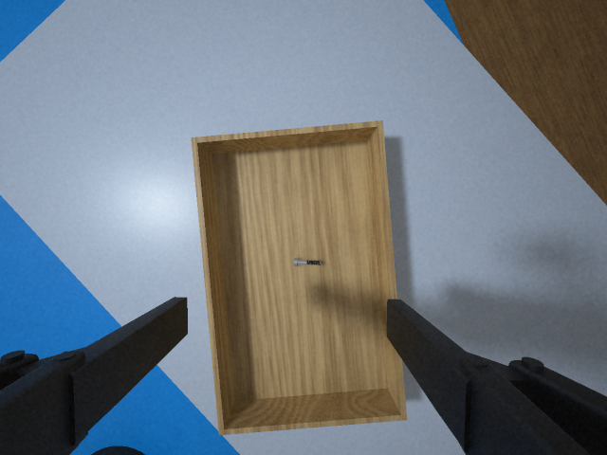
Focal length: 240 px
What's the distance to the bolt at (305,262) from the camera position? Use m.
0.225 m

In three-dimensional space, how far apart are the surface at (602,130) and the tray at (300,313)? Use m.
1.769 m

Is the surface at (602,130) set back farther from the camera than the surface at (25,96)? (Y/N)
Y

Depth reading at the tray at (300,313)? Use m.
0.232 m

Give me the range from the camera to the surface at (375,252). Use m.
0.231 m

